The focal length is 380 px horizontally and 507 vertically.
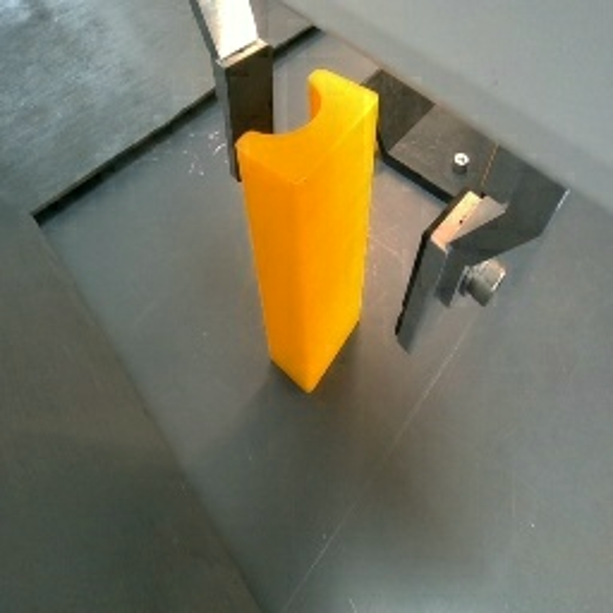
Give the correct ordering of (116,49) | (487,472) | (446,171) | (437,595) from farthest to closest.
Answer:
(116,49), (446,171), (487,472), (437,595)

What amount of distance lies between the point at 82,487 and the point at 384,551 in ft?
0.395

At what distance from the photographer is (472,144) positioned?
27.2 centimetres

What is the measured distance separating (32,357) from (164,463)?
68 mm

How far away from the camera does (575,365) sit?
194 mm

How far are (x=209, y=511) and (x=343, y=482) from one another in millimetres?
62

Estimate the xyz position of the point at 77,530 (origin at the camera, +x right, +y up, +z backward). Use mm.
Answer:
(-73, -55, -123)

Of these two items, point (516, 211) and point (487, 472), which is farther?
point (487, 472)

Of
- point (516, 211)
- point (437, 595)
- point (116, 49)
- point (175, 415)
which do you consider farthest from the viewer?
point (116, 49)

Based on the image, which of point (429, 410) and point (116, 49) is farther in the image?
point (116, 49)

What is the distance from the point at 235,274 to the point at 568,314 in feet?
0.635

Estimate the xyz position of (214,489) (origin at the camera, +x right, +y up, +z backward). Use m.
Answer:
(-0.039, -0.063, -0.173)

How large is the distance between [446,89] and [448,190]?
0.198 meters

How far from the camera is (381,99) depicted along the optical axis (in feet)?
0.880

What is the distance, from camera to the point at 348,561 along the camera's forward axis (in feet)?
0.513

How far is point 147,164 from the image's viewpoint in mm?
292

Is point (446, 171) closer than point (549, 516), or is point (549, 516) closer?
point (549, 516)

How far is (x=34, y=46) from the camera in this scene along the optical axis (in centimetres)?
26.0

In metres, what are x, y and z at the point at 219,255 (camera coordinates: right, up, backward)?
(-0.052, 0.026, -0.242)

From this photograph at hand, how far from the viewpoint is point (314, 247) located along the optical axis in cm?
13.7

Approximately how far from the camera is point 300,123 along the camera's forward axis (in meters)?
0.307

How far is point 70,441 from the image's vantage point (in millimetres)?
145

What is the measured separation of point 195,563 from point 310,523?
0.165 ft
